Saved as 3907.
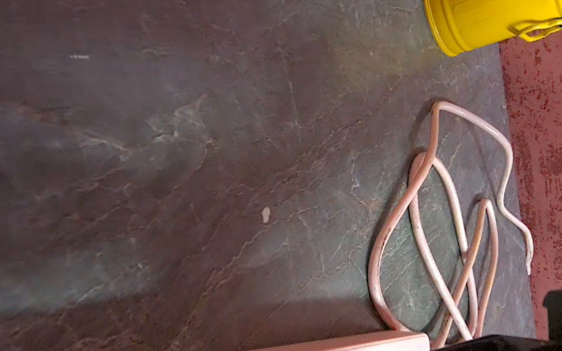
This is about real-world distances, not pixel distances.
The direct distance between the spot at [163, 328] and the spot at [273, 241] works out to 66 mm.
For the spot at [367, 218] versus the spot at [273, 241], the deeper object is the spot at [367, 218].
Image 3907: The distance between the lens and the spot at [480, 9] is 334 mm.
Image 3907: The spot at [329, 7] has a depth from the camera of 256 mm.
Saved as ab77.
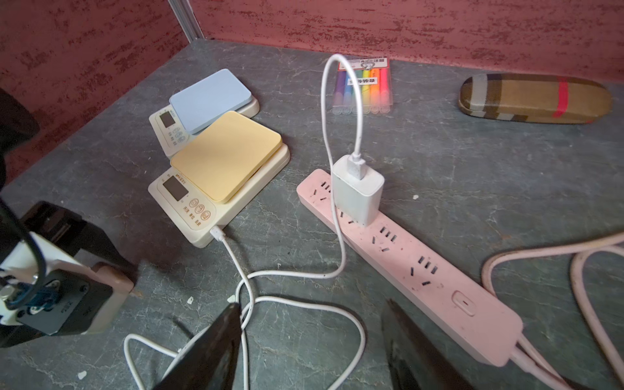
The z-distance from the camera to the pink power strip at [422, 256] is 206 mm.
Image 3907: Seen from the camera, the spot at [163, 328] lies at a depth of 154 mm.
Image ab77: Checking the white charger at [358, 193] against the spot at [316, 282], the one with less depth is the white charger at [358, 193].
